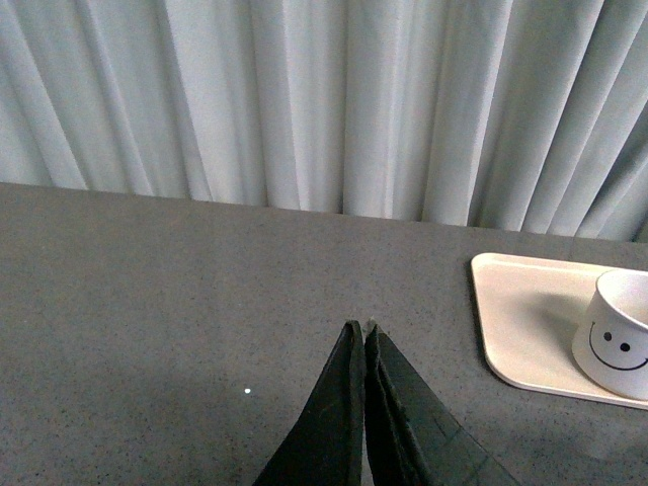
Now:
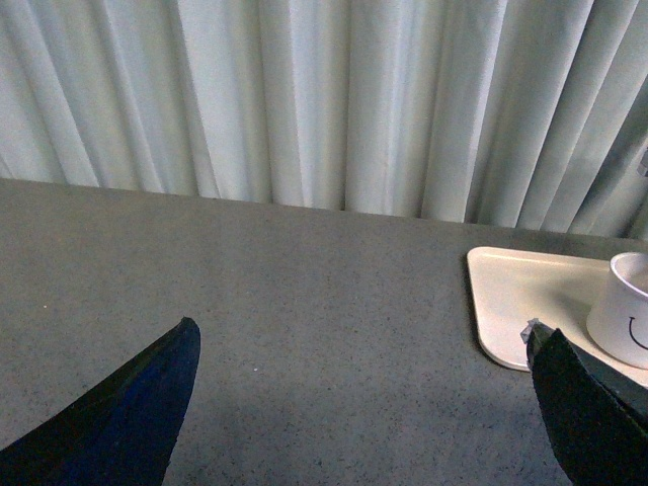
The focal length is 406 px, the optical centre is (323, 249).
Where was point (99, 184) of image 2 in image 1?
[87, 186]
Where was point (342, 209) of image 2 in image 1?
[340, 210]
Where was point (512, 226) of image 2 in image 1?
[518, 228]
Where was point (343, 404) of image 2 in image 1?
hidden
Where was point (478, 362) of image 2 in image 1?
[485, 381]
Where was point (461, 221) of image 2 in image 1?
[464, 223]
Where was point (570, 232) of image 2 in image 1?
[578, 235]
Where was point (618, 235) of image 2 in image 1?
[628, 238]
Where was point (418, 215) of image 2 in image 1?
[420, 215]
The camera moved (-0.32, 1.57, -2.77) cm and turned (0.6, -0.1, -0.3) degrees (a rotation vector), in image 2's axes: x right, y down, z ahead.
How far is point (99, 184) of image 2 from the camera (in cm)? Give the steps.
Same point in image 1: (87, 186)
Lens distortion: small
Without the rotation = (87, 186) rotated by (-0.6, 0.1, 0.3) degrees = (89, 189)
Parallax in x = 89 - 99 = -10 px
Pixels from centre = 89 - 323 = -234 px
Depth = (focal length * move right - pixels from centre * move ahead) / parallax = (406 * (-0.32) - (-234) * (-2.77)) / (-10) = (-129.92 - 648.18) / (-10) = -778.1 / (-10) = 77.8 cm
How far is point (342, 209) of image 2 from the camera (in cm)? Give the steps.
Same point in image 1: (340, 210)
Lens distortion: small
Without the rotation = (340, 210) rotated by (-0.6, 0.1, 0.3) degrees = (341, 214)
Parallax in y = 214 - 209 = 5 px, too small to triangulate
Depth by eye: about 75.2 cm
